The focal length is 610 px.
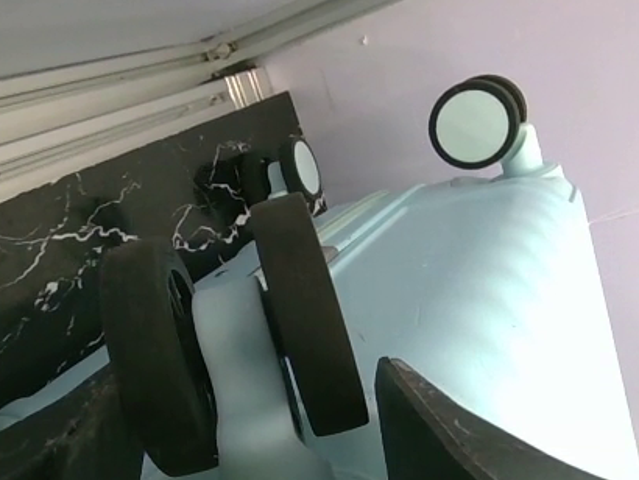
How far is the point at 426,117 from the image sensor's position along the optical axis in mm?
552

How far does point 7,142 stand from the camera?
0.35 m

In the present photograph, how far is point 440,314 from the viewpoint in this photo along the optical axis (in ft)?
0.76

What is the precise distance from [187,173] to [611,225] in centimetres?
35.0

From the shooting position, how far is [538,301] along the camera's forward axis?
0.880 feet

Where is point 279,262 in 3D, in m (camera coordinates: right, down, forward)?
(-0.007, 0.004, 0.112)

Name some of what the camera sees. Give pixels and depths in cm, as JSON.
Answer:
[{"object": "gripped wheel", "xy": [300, 165], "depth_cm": 49.8}]

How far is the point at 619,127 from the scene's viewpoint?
19.48 inches

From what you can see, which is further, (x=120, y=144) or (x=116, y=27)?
(x=120, y=144)

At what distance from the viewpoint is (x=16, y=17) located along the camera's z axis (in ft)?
0.87

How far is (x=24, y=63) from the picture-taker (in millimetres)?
366

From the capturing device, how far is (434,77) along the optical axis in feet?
1.76

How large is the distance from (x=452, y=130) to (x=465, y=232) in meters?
0.10

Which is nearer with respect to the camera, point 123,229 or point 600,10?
point 123,229

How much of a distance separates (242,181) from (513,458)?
43.6cm

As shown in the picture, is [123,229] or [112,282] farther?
[123,229]

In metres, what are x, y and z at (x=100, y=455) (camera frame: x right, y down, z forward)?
(-0.035, 0.035, 0.093)

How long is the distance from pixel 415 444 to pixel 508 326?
133mm
